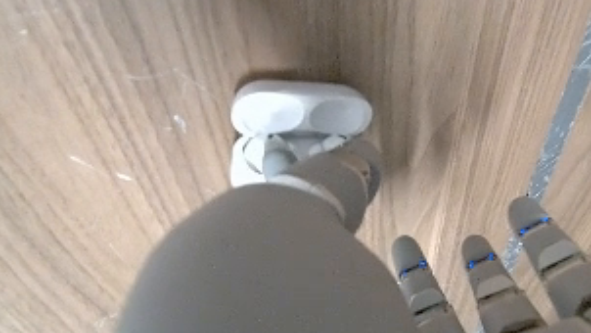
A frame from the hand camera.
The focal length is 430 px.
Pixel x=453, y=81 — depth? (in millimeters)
214 mm.
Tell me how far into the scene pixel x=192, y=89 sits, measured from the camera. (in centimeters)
18.7 cm.
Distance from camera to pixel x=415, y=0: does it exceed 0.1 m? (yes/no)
Yes.
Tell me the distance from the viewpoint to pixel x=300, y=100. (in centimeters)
17.9 cm.
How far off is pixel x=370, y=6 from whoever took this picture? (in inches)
7.2 in.
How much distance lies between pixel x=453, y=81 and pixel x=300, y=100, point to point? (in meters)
0.084 m.
